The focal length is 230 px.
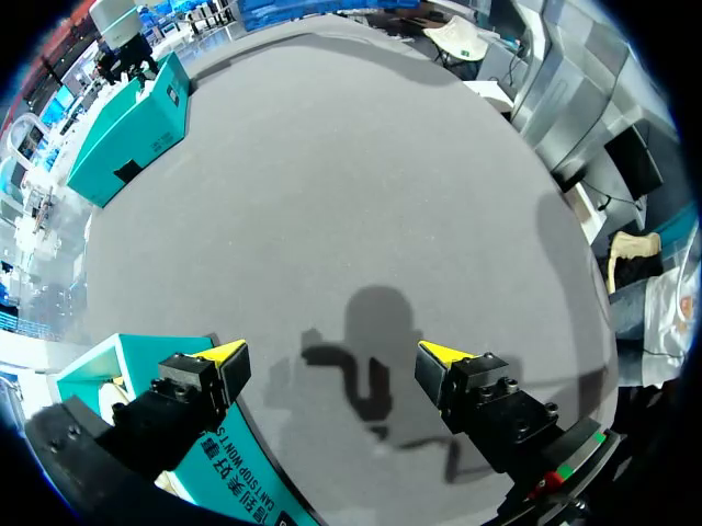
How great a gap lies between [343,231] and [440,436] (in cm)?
27.5

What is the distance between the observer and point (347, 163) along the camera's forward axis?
296mm

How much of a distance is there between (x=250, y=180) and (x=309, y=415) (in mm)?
313

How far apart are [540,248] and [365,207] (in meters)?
0.267

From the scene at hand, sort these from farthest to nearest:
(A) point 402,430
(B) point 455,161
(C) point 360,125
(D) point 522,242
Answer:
(C) point 360,125 → (B) point 455,161 → (D) point 522,242 → (A) point 402,430

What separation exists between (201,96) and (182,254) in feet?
1.455

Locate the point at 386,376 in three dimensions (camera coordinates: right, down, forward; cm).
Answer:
(4.5, 12.1, 22.3)

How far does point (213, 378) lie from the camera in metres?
0.069

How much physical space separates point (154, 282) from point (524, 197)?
23.02 inches

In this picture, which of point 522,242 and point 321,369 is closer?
point 321,369

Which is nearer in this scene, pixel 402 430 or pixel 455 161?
pixel 402 430

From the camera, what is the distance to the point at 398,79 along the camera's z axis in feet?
1.161

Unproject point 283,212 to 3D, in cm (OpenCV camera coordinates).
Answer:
(-7.6, -6.3, 28.0)

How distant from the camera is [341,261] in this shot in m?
0.259

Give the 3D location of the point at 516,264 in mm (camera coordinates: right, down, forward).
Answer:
(229, 3, 247)

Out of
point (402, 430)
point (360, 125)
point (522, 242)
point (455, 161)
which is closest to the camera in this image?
point (402, 430)

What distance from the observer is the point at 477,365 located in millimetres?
69

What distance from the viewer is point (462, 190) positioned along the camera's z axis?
0.913ft

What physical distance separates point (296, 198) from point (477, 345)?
0.936 ft

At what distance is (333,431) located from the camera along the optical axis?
20.8 centimetres

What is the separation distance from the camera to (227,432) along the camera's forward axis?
6.60 inches

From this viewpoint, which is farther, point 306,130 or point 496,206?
point 306,130

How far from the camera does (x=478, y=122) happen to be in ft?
1.037
